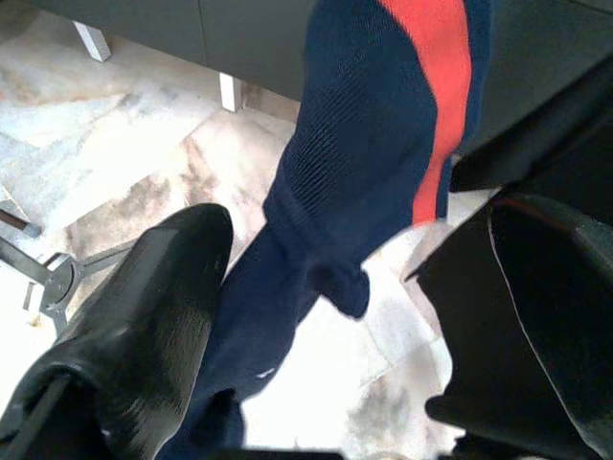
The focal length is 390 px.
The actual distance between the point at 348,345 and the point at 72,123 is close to 87.0 cm.
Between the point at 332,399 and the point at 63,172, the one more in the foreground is the point at 332,399.
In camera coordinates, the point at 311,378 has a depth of 77.3 cm.
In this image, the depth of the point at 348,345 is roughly 80.8 cm.
